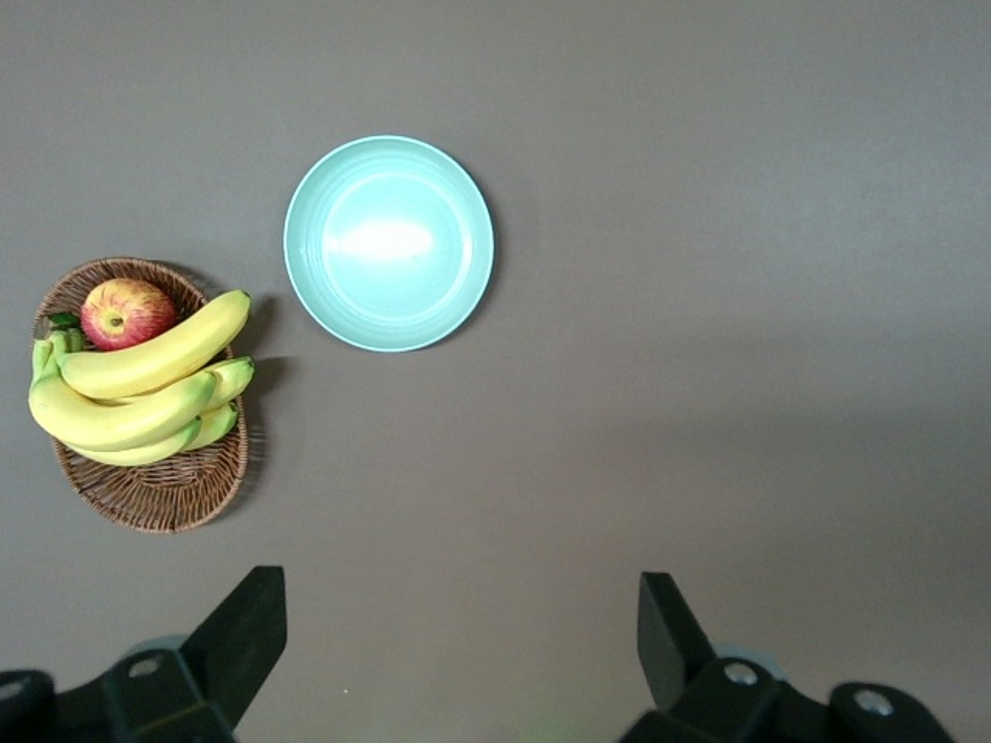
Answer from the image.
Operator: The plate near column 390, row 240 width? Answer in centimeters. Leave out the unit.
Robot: 19.7
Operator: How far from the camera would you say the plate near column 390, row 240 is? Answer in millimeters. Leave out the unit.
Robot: 576
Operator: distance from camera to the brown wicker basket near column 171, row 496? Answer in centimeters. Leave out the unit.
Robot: 62.7
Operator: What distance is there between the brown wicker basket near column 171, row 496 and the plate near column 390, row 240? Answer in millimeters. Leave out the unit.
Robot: 356
